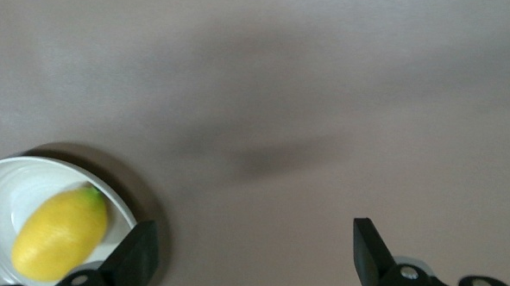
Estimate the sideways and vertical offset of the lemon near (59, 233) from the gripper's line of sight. I'd say 0.175 metres left and 0.066 metres down.
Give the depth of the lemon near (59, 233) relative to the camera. About 0.282 metres.
